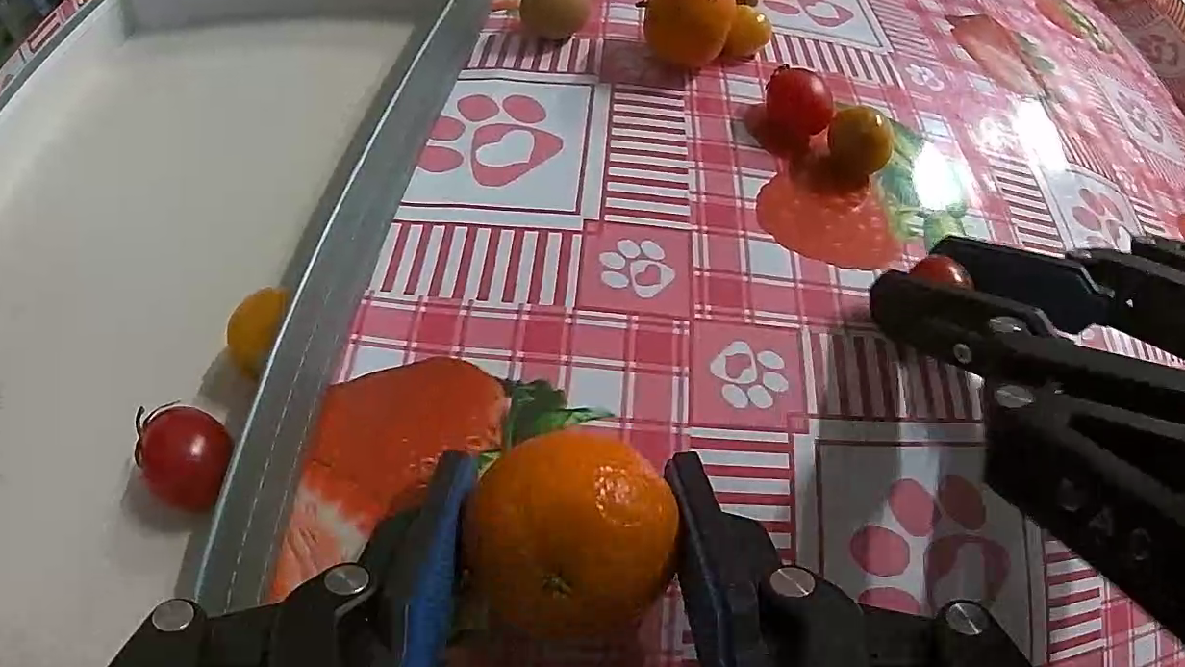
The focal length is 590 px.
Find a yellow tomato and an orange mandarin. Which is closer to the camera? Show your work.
Yellow tomato: pixel (255, 328), depth ~ 12.1 cm
Orange mandarin: pixel (572, 537), depth ~ 8.9 cm
Comparison: 8.9 < 12.1
Closer to the camera: orange mandarin
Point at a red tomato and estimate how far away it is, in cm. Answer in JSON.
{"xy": [183, 458], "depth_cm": 10.2}
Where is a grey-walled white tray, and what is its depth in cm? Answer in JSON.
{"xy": [383, 160], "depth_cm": 14.4}
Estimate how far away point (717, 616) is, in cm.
7.2
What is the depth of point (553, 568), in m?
0.089
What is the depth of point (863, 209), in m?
0.170
